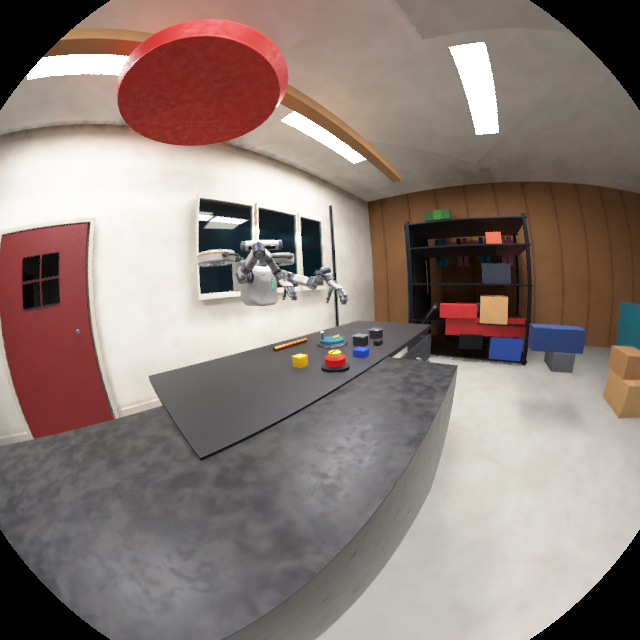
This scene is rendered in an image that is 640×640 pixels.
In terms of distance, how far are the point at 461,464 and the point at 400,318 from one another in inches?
179.63

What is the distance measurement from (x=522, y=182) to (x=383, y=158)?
3525 mm

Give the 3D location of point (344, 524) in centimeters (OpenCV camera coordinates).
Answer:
(3.8, 31.7, 25.7)

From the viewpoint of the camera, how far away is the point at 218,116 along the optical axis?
1058 mm

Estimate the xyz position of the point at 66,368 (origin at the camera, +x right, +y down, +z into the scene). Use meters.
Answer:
(-2.497, 0.478, 1.232)

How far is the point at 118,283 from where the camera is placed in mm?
1752

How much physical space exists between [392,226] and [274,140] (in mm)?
3600

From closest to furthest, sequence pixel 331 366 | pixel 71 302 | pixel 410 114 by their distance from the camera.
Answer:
pixel 331 366
pixel 71 302
pixel 410 114

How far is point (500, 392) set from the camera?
1.982 metres

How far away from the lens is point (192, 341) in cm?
248.4

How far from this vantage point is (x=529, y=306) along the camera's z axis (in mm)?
2380

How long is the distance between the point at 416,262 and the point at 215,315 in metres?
3.584

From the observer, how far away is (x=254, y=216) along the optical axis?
3.041 m

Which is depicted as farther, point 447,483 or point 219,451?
point 447,483

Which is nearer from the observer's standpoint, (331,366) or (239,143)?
(331,366)

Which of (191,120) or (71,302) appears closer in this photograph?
(191,120)

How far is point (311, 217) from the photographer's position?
379.0 centimetres

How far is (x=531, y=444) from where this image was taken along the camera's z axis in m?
1.072

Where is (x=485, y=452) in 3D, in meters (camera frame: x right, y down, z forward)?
(1.232, 0.986, 1.203)

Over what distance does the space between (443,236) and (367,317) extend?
2674 millimetres

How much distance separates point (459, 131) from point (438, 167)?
4.135 ft

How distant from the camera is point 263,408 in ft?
2.105

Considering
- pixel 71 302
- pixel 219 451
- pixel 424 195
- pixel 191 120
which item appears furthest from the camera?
pixel 424 195
